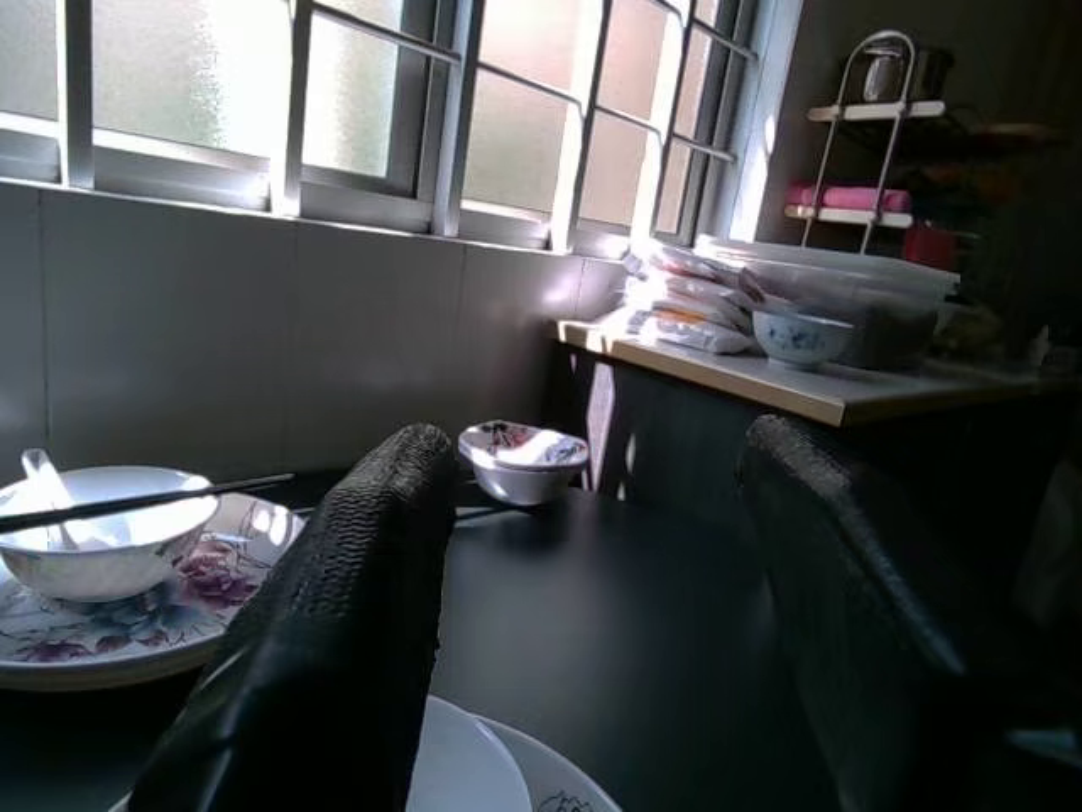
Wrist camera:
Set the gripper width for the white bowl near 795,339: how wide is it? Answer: 5.9 cm.
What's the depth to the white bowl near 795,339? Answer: 78.5 cm.
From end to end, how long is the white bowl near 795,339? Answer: 10.1 cm.
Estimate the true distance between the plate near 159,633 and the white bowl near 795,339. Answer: 67.5 cm.
